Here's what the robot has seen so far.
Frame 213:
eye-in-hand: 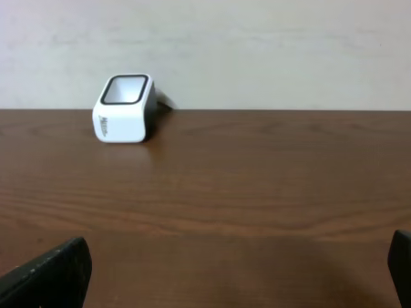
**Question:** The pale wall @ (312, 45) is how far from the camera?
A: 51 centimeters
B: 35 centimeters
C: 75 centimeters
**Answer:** A

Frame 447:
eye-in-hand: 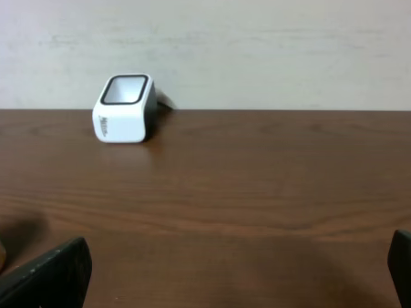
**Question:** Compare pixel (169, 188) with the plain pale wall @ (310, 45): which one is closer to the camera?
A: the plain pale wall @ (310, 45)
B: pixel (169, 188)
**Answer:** B

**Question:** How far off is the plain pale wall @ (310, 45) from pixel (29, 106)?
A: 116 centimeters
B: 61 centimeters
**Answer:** B

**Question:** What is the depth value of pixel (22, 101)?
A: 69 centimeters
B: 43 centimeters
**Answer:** A

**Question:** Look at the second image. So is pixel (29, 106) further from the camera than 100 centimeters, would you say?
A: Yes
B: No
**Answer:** B

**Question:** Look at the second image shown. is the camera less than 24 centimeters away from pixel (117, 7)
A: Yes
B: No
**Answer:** B

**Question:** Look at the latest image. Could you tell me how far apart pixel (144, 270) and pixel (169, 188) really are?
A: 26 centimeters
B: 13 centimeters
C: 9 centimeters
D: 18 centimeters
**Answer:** B

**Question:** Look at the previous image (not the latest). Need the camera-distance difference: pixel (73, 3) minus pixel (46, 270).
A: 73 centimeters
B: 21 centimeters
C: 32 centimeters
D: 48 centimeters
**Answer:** D

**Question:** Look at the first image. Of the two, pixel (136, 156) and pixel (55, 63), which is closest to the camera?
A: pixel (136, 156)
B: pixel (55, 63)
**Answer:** A

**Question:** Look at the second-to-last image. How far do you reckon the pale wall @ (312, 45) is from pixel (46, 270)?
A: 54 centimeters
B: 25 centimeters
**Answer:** A

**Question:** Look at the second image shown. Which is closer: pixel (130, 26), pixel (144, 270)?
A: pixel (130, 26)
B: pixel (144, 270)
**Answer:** B

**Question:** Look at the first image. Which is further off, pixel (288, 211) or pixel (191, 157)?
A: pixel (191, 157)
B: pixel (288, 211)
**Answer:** A

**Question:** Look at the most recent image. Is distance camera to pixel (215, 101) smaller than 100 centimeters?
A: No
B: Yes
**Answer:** B

